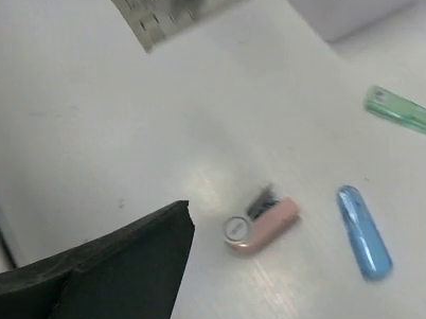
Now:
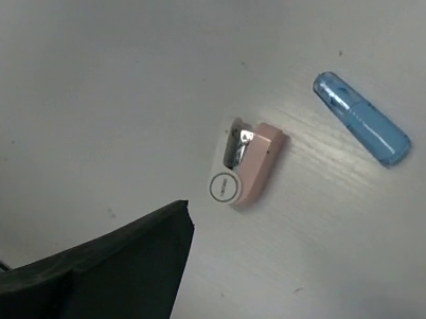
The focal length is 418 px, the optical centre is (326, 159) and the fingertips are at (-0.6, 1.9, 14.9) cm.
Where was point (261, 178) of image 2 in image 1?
[267, 237]
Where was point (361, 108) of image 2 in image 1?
[365, 225]
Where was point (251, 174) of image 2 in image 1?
[262, 230]
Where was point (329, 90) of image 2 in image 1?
[346, 200]
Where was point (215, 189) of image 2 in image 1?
[229, 226]
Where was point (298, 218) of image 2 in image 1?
[278, 284]
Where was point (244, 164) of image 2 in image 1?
[261, 220]
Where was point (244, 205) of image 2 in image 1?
[244, 251]
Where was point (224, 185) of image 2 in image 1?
[237, 227]
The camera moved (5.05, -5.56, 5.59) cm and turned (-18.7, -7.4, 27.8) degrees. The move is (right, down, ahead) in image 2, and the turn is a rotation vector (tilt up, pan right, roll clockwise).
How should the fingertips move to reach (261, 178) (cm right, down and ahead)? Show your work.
Same point in image 1: (267, 237)
Lens distortion: small
Corrected for the turn = (267, 237) rotated by (18.7, 7.4, -27.8) degrees = (330, 110)
Shift in x = 330 - 261 = 69 px
Pixels from centre = 330 - 326 = 4 px
Depth = (focal length * move right - pixels from centre * move ahead) / shift = (418 * 5.05 - 4 * 5.59) / 69 = (2110.9 - 22.36) / 69 = 2088.54 / 69 = 30.3 cm
Right of the camera = (x - centre x) * depth / focal length = (261 - 326) * 30.3 / 418 = -4.7 cm
Down from the camera = (y - centre y) * depth / focal length = (178 - 159) * 30.3 / 418 = 1.4 cm
Offset = (right, down, depth) - fingertips = (-4.7, 1.4, 30.3) - (-0.6, 1.9, 14.9) = (-4.1, -0.5, 15.4) cm
Between the fingers? no
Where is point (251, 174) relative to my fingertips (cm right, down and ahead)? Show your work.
Same point in image 1: (262, 230)
Lens distortion: small
Corrected for the turn = (262, 230) rotated by (18.7, 7.4, -27.8) degrees = (322, 106)
Shift in x = 322 - 251 = 71 px
Pixels from centre = 322 - 326 = -4 px
Depth = (focal length * move right - pixels from centre * move ahead) / shift = (418 * 5.05 - (-4) * 5.59) / 71 = (2110.9 - (-22.36)) / 71 = 2133.26 / 71 = 30.0 cm
Right of the camera = (x - centre x) * depth / focal length = (251 - 326) * 30.0 / 418 = -5.4 cm
Down from the camera = (y - centre y) * depth / focal length = (174 - 159) * 30.0 / 418 = 1.1 cm
Offset = (right, down, depth) - fingertips = (-5.4, 1.1, 30.0) - (-0.6, 1.9, 14.9) = (-4.8, -0.8, 15.1) cm
Between the fingers? no
